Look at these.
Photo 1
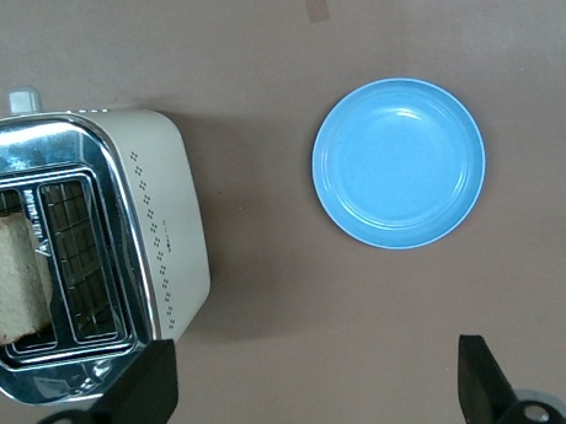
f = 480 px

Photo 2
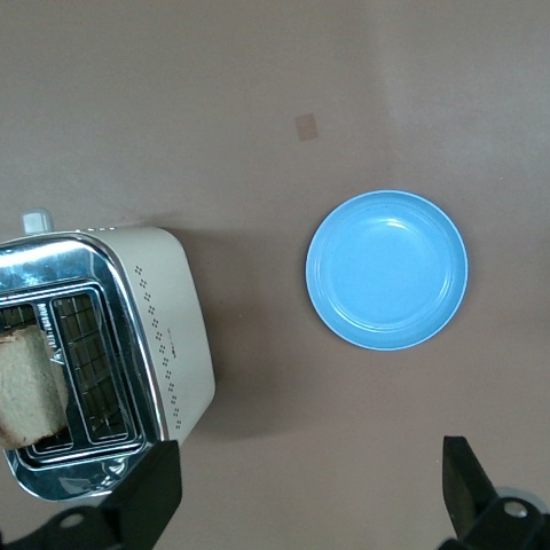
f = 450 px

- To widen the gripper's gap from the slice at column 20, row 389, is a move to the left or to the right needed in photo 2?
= right
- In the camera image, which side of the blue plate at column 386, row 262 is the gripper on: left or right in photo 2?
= left
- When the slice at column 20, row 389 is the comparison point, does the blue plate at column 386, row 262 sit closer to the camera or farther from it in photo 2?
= farther
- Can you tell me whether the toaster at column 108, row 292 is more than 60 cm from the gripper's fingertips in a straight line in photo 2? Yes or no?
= No.
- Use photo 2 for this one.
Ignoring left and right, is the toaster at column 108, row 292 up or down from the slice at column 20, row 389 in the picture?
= up
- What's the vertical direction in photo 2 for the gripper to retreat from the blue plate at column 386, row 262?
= down
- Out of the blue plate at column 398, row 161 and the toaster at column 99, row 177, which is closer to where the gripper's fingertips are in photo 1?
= toaster
